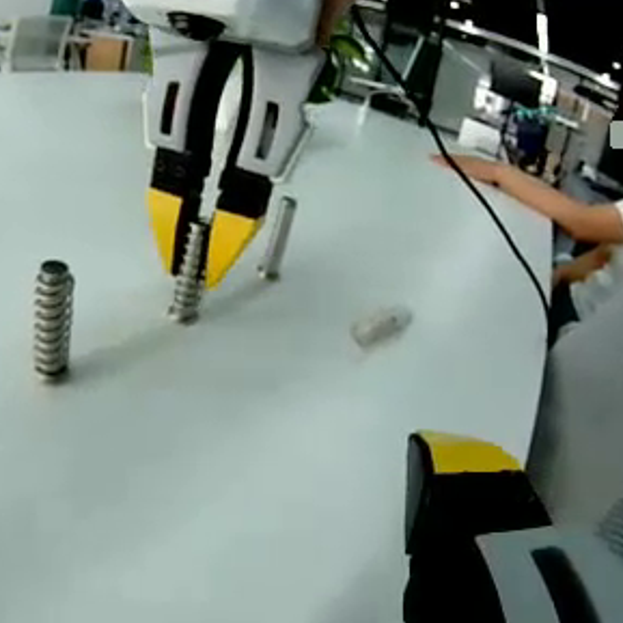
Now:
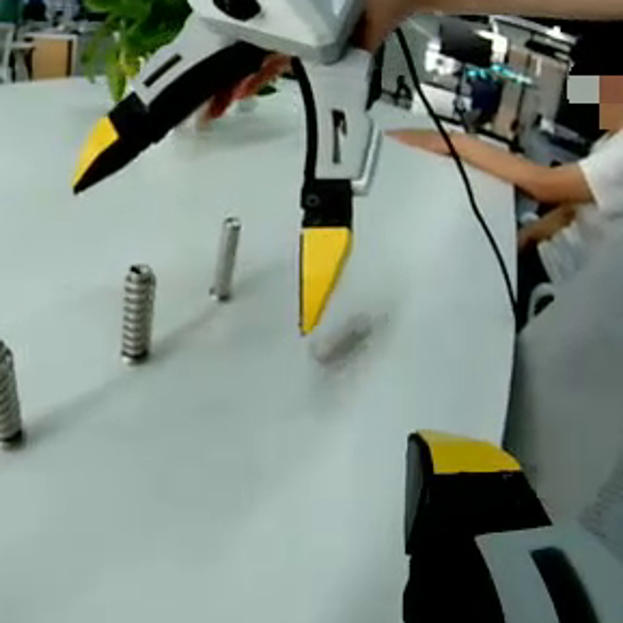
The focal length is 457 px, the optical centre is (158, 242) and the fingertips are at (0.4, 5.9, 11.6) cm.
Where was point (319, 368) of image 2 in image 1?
[356, 351]
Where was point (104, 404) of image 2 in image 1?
[146, 357]
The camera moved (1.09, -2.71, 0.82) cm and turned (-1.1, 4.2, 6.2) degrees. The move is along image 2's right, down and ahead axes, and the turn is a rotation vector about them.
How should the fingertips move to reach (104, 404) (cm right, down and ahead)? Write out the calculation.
Match in image 1: (146, 357)
Lens distortion: too large to triangulate
Depth ≈ 21.8 cm
Right of the camera ≈ -2.7 cm
Down from the camera ≈ 8.1 cm
From the fingertips = (right, down, depth) - fingertips = (-2.7, 8.1, 21.8) - (0.4, 5.9, 11.6) = (-3.1, 2.2, 10.2) cm
Between the fingers? no
